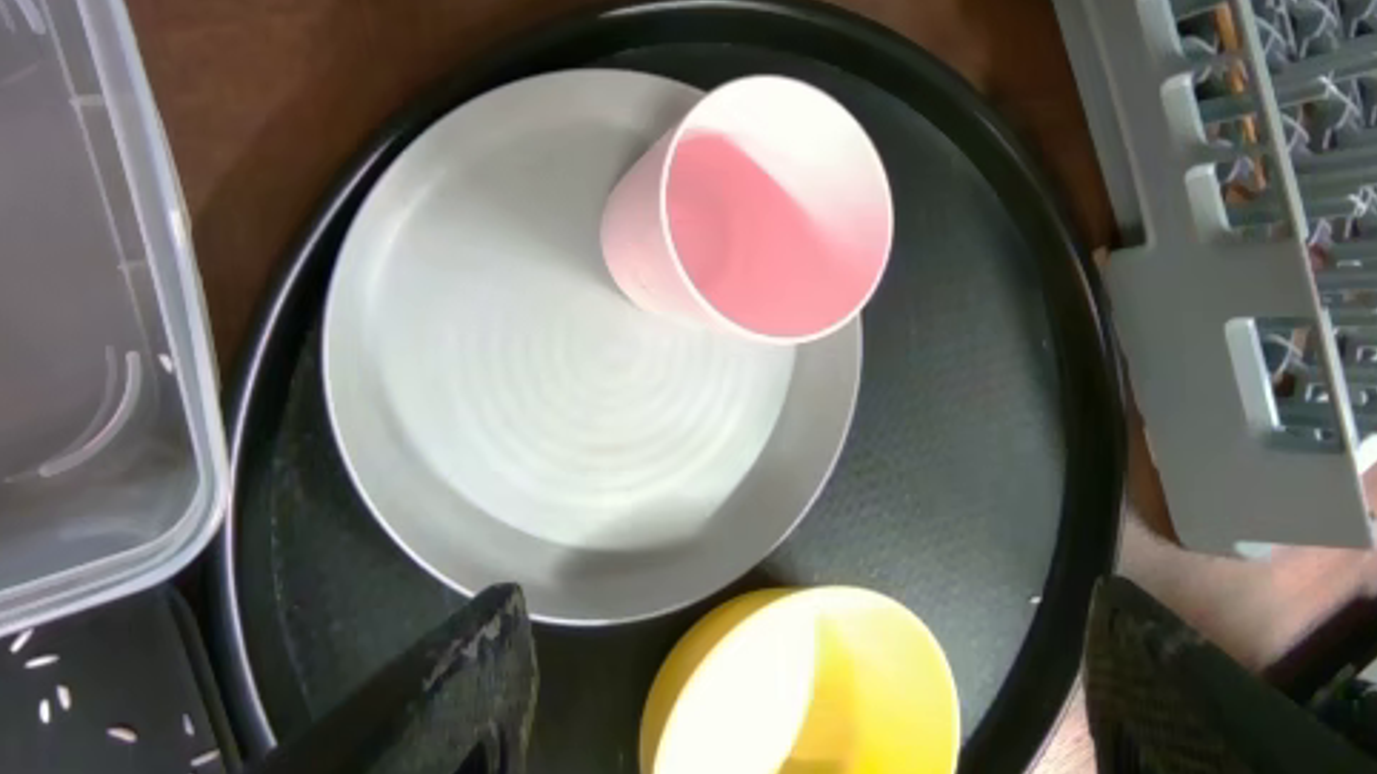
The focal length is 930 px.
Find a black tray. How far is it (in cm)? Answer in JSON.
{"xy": [964, 518], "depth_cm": 41.1}
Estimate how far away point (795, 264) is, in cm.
30.6
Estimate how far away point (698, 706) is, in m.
0.34
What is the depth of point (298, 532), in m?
0.28
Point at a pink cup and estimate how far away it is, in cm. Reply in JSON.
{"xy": [747, 212], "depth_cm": 32.9}
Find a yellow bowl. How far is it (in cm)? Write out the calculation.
Location: (804, 704)
Endpoints: (647, 699), (955, 699)
Apparent size = 955 - 647 = 308 px
Real size ≈ 11.4 cm
Depth = focal length · real size / apparent size = 930 · 11.4 / 308 = 34.4 cm
